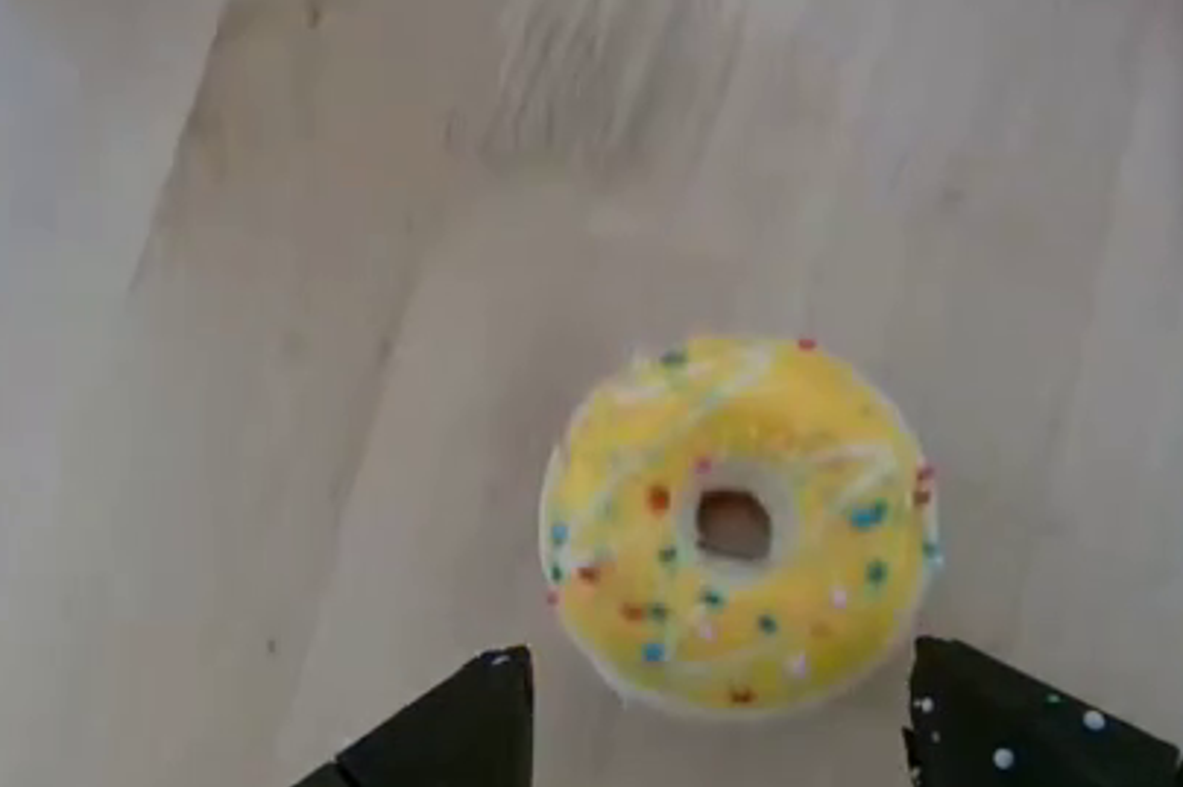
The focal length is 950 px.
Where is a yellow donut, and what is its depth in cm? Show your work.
Position in the image: (718, 636)
Edge pixels: (540, 528), (935, 528)
Size in the image = 935 - 540 = 395 px
Real size: about 4.6 cm
Distance = focal length * real size / size in the image = 950 * 4.6 / 395 = 11.1 cm
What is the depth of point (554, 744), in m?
0.130
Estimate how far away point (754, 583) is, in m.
0.107
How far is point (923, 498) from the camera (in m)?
0.109
